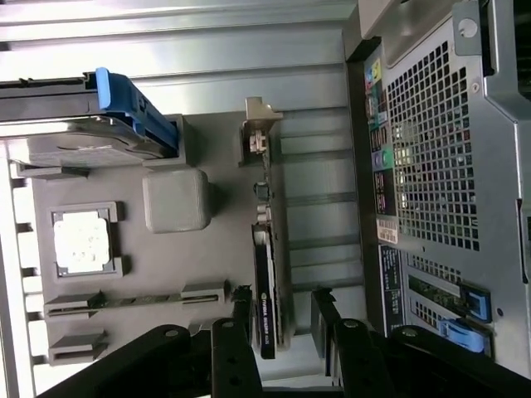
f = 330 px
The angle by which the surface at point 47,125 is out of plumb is 36 deg.
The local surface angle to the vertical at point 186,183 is 88 deg.
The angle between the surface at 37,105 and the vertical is 89 deg.
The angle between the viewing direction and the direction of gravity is 2 deg.
